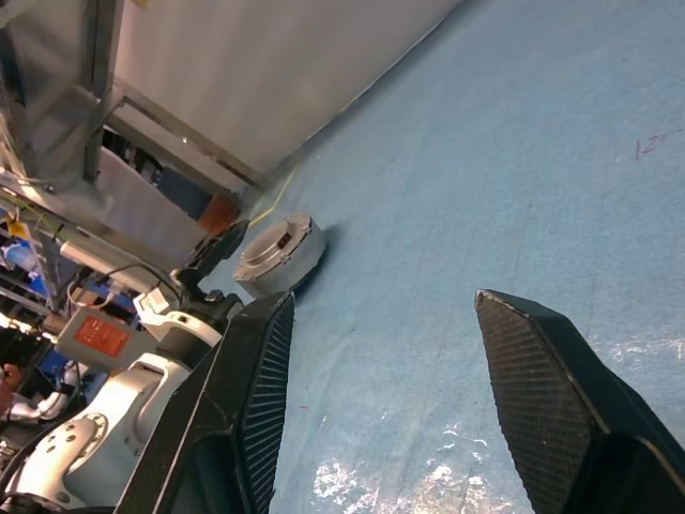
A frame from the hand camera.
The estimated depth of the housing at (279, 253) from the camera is 42.4 cm.
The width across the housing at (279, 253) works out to 10.0 cm.
